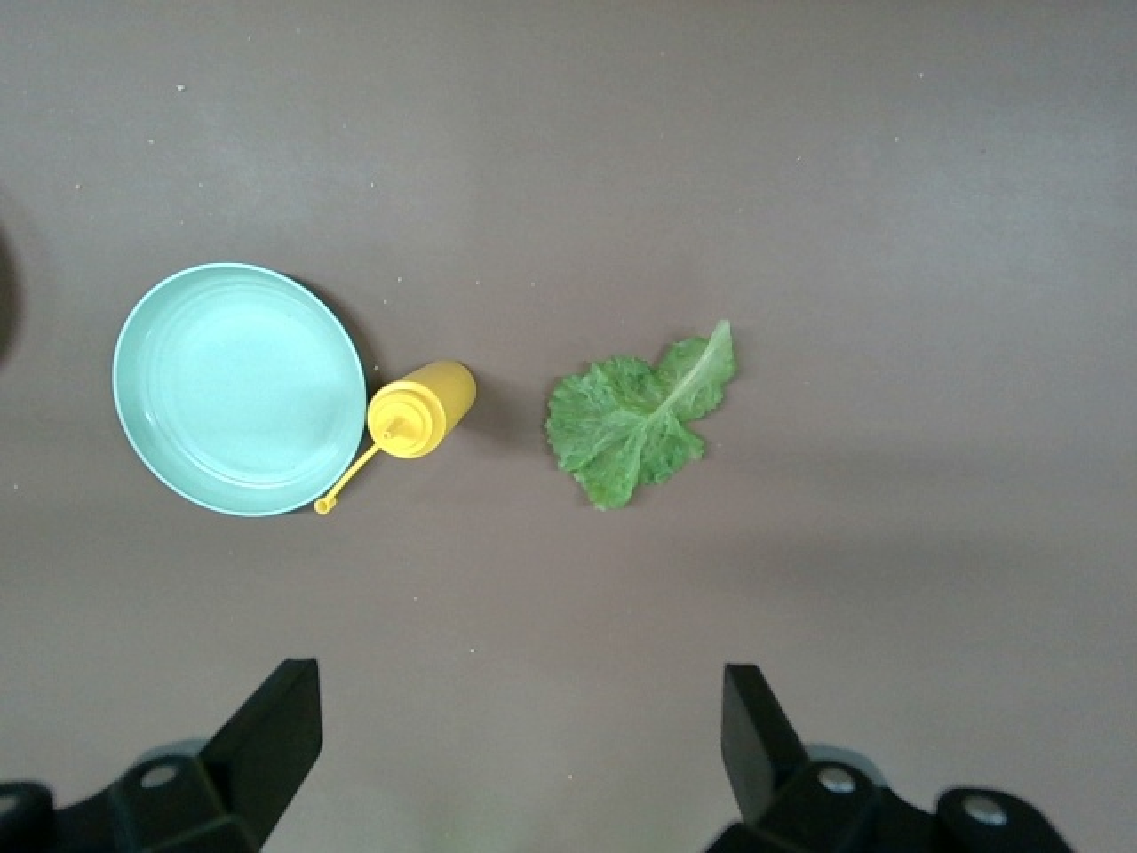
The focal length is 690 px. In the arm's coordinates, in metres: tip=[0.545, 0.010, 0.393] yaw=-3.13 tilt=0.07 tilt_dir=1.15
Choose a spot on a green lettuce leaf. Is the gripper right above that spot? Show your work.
Green lettuce leaf: at (617, 434)
Going straight down, the gripper lands at: (568, 417)
Error right in the image ≈ 0.038 m
Error up in the image ≈ -0.012 m
Image right, in the arm's axes = (cos(yaw), sin(yaw)) = (cos(-3.13), sin(-3.13)) = (-1.000, -0.012)
Image up, in the arm's axes = (-sin(yaw), cos(yaw)) = (0.012, -1.000)
Move = error right × image right + error up × image up = 0.038 × (-1.000, -0.012) + (-0.012) × (0.012, -1.000) = (-0.038, 0.012) m
Target = tip + move = (0.545, 0.010) + (-0.038, 0.012) = (0.507, 0.022) m
Distance to move = √((-0.038)² + 0.012²) = 0.040 m
Lined up (within 0.02 m)? 0.040 ≥ 0.02, so no
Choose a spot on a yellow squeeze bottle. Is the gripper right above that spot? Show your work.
Yellow squeeze bottle: at (416, 409)
Going straight down, the gripper lands at: (568, 417)
Error right in the image ≈ -0.085 m
Error up in the image ≈ 0.029 m
Image right, in the arm's axes = (cos(yaw), sin(yaw)) = (cos(-3.13), sin(-3.13)) = (-1.000, -0.012)
Image up, in the arm's axes = (-sin(yaw), cos(yaw)) = (0.012, -1.000)
Move = error right × image right + error up × image up = -0.085 × (-1.000, -0.012) + 0.029 × (0.012, -1.000) = (0.085, -0.028) m
Target = tip + move = (0.545, 0.010) + (0.085, -0.028) = (0.630, -0.018) m
Distance to move = √(0.085² + (-0.028)²) = 0.089 m
Lined up (within 0.02 m)? 0.089 ≥ 0.02, so no
